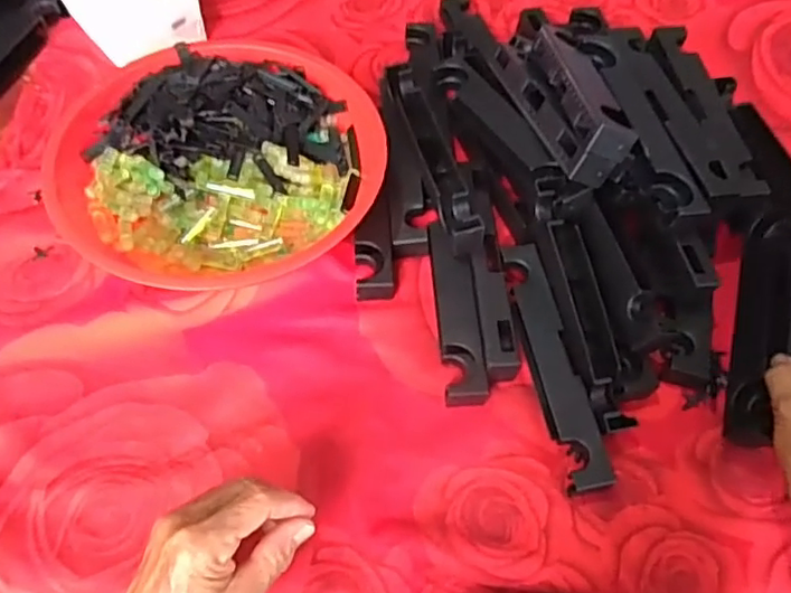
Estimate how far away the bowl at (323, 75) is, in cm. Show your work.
Endpoints: (40, 166), (386, 166)
Actual size ≈ 28.2 cm
Apparent size = 386 - 40 = 346 px
Focal length ≈ 660 px
Distance from the camera = focal length * actual size / apparent size = 660 * 28.2 / 346 = 53.8 cm
